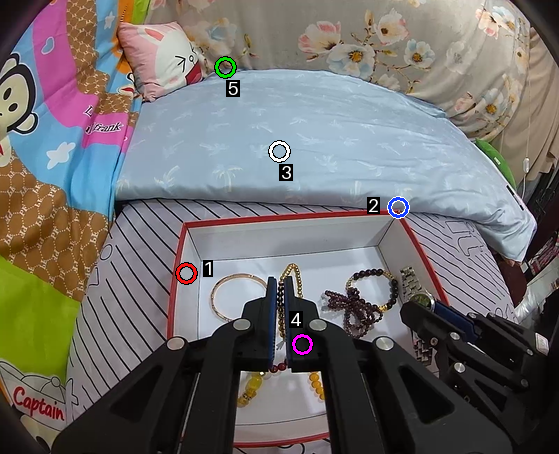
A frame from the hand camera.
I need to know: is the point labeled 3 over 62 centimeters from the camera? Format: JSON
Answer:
{"answer": false}
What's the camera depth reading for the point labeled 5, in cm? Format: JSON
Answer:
{"answer_cm": 75.2}
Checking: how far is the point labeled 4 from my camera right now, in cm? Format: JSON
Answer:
{"answer_cm": 7.0}
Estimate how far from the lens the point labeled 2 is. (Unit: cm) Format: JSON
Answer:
{"answer_cm": 29.3}
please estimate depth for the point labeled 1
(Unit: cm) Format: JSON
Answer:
{"answer_cm": 17.4}
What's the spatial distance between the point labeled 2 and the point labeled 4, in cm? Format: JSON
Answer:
{"answer_cm": 29.1}
